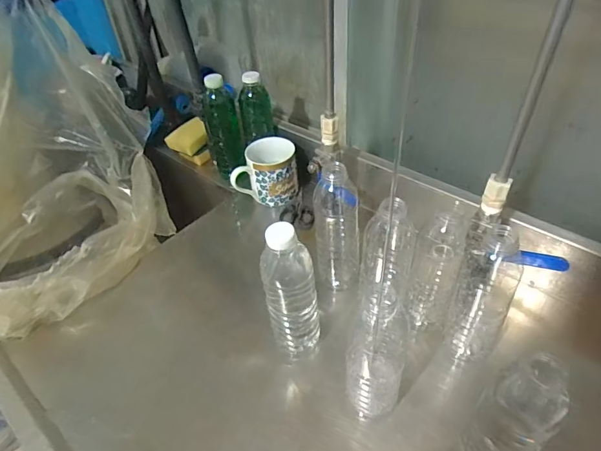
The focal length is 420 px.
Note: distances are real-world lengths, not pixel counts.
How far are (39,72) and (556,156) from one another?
794 mm

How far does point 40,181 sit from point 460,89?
2.524 feet

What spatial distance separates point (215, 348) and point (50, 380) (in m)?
0.220

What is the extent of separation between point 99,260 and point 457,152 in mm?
616

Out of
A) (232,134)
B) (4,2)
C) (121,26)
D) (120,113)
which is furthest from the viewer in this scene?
(121,26)

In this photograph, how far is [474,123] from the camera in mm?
697

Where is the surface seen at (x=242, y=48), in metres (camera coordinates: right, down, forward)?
(-0.132, -0.404, 0.947)

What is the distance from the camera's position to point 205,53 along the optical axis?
3.371 ft

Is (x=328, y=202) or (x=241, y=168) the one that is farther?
(x=241, y=168)

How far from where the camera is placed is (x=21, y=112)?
0.656 metres

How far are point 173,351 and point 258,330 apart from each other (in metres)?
0.142

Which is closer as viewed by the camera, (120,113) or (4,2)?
(4,2)

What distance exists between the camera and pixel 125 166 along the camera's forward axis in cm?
72.8

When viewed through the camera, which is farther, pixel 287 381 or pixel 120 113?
pixel 120 113

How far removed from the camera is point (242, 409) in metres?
0.531

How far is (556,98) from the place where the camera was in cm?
54.7

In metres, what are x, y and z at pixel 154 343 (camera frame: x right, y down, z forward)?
(-0.223, 0.181, 0.636)

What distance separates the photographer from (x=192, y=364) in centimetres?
60.4

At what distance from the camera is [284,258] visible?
44.9 cm

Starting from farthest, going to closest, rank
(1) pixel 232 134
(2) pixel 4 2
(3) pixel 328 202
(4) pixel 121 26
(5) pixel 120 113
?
(4) pixel 121 26 > (1) pixel 232 134 > (5) pixel 120 113 > (2) pixel 4 2 > (3) pixel 328 202

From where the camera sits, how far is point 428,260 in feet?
1.777

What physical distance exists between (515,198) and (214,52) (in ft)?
2.496

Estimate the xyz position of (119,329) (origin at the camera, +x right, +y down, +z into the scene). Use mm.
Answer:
(-277, 160, 637)
